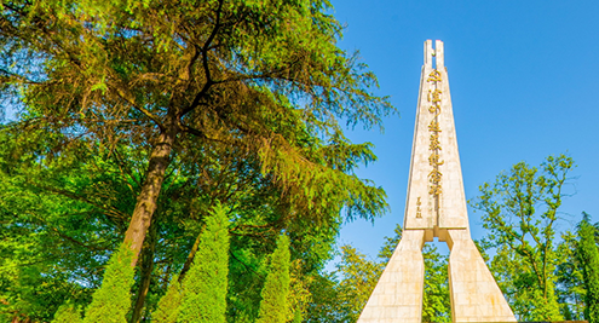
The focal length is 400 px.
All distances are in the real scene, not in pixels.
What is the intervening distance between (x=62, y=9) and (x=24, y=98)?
3.68 m

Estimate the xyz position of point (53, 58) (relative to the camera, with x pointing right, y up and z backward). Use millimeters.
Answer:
(-4311, 1876, -9666)

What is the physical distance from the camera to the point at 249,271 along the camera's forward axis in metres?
15.8

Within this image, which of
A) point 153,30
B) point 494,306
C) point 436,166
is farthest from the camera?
point 436,166

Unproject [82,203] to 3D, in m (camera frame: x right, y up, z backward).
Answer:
(-6.39, -1.50, -15.49)

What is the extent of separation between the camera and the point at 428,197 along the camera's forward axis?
46.0ft

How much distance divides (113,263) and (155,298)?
11097 millimetres

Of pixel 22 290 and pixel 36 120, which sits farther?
pixel 22 290

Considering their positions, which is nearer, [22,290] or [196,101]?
[196,101]

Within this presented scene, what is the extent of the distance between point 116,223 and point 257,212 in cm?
396

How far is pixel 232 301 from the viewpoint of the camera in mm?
18044

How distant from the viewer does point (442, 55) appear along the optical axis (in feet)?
54.7

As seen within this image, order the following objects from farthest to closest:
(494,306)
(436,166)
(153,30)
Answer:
(436,166), (494,306), (153,30)

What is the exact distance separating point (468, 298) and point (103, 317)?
9.76 meters

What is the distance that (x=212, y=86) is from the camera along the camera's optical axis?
36.0 feet

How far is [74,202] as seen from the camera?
15.7 m

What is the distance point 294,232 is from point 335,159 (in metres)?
2.96

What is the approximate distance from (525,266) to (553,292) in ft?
7.15

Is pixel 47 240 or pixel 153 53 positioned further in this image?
pixel 47 240

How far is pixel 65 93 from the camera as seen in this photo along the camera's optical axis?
9900 mm

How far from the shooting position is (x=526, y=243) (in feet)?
54.7

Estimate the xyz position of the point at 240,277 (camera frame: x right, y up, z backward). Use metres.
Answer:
(-1.87, -4.42, -15.94)

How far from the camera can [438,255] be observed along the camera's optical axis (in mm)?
23316
